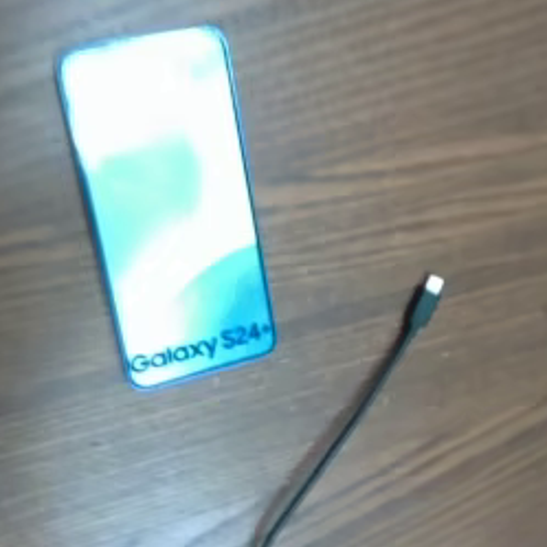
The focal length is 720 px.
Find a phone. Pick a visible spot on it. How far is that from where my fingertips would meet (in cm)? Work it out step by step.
Where the fingertips would meet: at (250, 493), depth: about 9.5 cm
Phone: at (150, 99), depth: about 32.1 cm
Ahead = object depth - fingertip depth = 32.1 - 9.5 = 22.6 cm
Right of the fingertips: about -4.7 cm
Down from the fingertips: about -9.7 cm
Distance = sqrt(ahead^2 + right^2 + down^2) = sqrt(22.6^2 + (-4.7)^2 + (-9.7)^2) = 25.0 cm
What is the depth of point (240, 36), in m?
0.34
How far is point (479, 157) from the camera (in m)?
0.39
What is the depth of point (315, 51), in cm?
34.8
